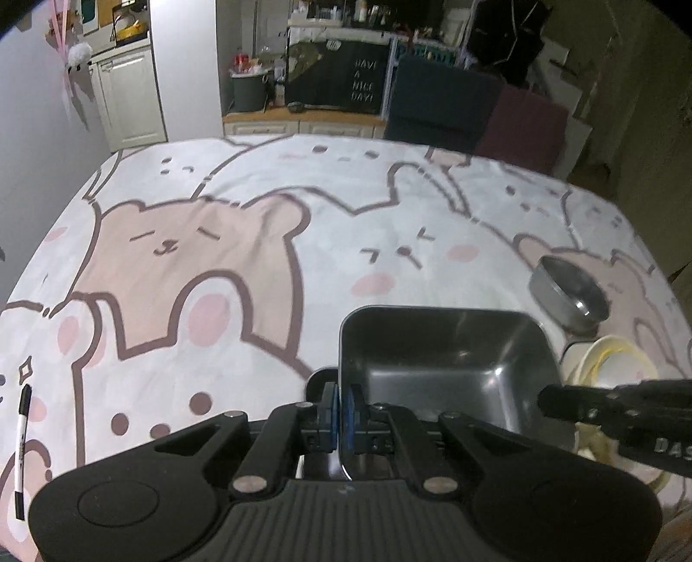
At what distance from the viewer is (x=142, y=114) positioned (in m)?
1.68

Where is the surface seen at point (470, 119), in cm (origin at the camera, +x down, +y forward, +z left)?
(-76.7, 102.1, -49.5)

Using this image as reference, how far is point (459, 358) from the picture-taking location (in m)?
0.21

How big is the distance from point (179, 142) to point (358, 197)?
39.8 cm

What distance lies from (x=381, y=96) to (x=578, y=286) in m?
2.00

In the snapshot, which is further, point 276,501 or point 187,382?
point 187,382

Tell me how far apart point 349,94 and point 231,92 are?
2.714 ft

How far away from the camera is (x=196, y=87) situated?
1560 mm

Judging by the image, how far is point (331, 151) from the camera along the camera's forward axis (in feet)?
1.67

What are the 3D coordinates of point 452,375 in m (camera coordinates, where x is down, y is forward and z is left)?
(0.040, 0.208, -0.074)

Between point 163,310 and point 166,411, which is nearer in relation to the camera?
point 166,411

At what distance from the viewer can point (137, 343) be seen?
276mm

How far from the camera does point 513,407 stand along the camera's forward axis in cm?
19.9

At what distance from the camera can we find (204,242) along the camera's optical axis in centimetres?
36.0

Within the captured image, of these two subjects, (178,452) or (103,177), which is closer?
(178,452)

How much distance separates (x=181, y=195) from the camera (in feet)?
1.36

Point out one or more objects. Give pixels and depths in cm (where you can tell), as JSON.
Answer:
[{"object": "square steel tray", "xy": [446, 346], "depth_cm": 20.4}, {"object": "black marker", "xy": [22, 450]}, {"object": "tablecloth", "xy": [216, 242], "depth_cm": 36.1}]

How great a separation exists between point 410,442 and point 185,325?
0.910 ft
